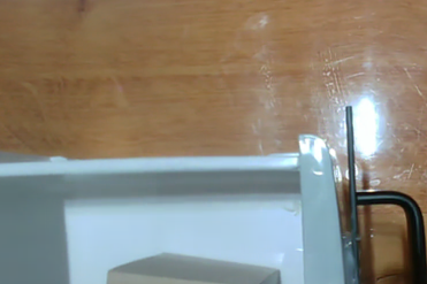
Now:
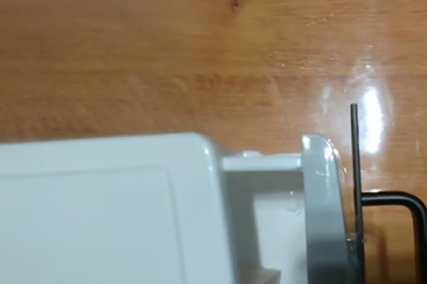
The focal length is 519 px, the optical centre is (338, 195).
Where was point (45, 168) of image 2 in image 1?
out of view
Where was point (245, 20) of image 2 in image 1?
[91, 24]
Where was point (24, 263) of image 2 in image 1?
out of view
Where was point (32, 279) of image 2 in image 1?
out of view
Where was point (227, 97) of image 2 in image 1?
[73, 99]
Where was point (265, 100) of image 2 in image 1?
[110, 102]
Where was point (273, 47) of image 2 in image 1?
[117, 50]
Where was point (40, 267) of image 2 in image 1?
out of view
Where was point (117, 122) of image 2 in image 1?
out of view
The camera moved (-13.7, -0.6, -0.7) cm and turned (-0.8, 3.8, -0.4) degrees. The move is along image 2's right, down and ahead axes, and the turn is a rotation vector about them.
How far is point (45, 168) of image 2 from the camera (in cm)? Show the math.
In image 1: out of view, so can't triangulate
Depth by eye ~ 17.3 cm
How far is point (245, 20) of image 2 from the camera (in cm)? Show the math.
In image 1: (91, 24)
Lens distortion: small
Without the rotation = (91, 24) rotated by (0.8, -3.8, 0.4) degrees = (47, 8)
Parallax in x = 47 - 245 = -198 px
Pixels from centre = 47 - 338 = -291 px
Depth = (focal length * move right - pixels from centre * move ahead) / parallax = (519 * (-13.7) - (-291) * (-0.7)) / (-198) = (-7110.3 - 203.7) / (-198) = -7314 / (-198) = 36.9 cm
